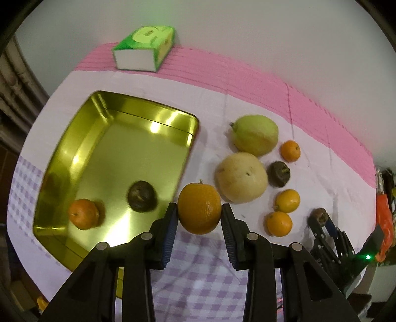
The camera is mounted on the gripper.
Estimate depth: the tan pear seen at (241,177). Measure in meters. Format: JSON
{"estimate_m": 0.17}
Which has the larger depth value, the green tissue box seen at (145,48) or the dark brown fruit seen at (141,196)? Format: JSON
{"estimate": "green tissue box"}
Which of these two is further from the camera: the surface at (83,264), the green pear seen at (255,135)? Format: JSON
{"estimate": "green pear seen at (255,135)"}
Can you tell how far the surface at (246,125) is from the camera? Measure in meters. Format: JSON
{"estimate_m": 0.19}
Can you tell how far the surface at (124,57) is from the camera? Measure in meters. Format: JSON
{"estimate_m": 0.23}
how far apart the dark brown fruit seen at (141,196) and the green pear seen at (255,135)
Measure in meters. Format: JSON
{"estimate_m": 0.16}
